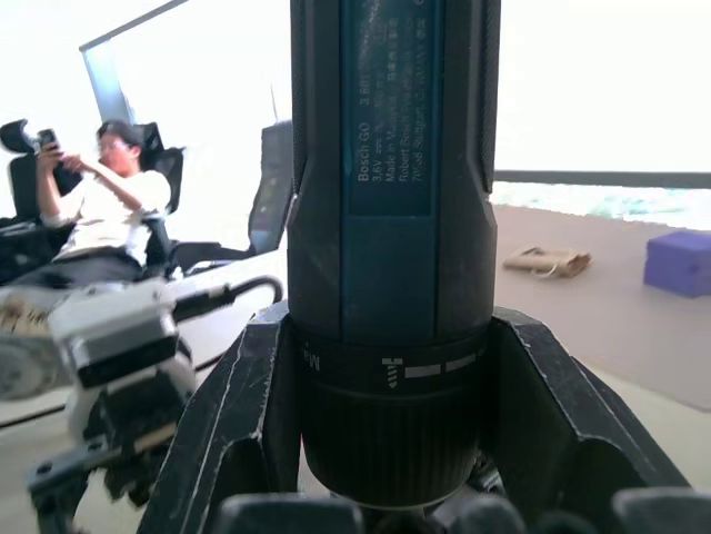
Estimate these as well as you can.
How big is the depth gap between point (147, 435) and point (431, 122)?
Around 11.0 cm.

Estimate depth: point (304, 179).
Around 7.1 cm.

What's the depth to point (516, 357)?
Around 7.1 cm.

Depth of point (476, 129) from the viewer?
Around 6.7 cm.

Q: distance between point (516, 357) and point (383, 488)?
Around 3.4 cm.

